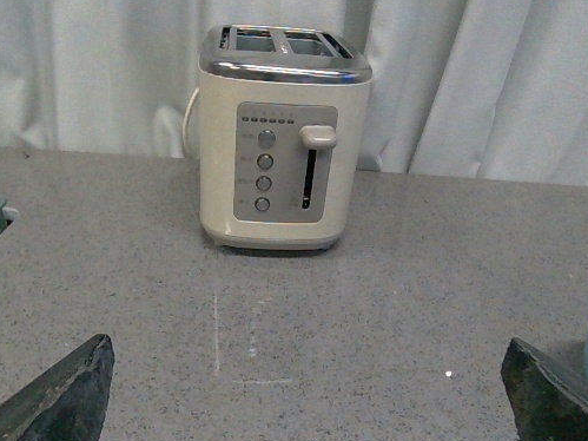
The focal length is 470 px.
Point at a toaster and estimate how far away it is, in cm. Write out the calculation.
Location: (285, 90)
Opposite edges: (200, 134), (359, 142)
Size in the image = √((359 - 200)² + (142 - 134)²) = 159 px
Physical size ≈ 14.3 cm
Distance from the camera = focal length · physical size / size in the image = 470 · 14.3 / 159 = 42.3 cm
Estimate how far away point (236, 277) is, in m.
0.454
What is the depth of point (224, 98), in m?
0.395
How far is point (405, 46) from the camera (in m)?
0.589
